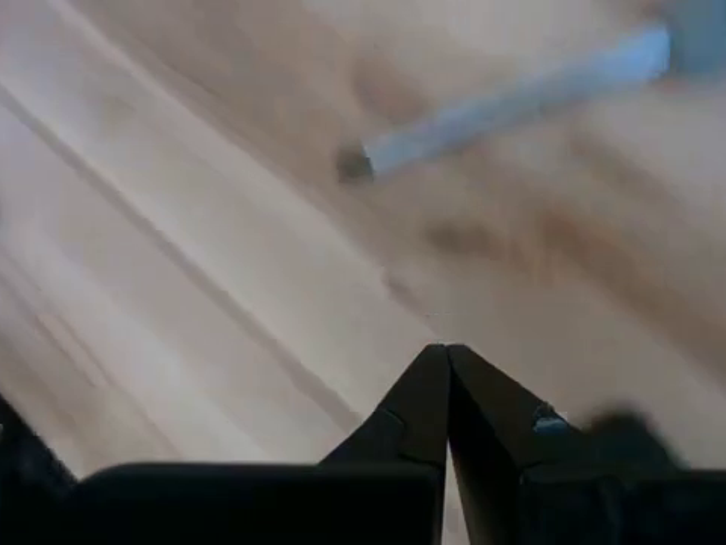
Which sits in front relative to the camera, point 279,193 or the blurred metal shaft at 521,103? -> The blurred metal shaft at 521,103 is nearer the lens.
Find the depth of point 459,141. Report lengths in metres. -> Looks like 0.147m.
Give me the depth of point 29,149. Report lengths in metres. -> 0.225m from the camera.
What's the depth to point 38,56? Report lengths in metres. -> Looks like 0.213m.
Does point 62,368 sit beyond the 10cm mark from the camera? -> yes
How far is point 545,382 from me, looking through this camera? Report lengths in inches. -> Roughly 5.8in from the viewpoint.
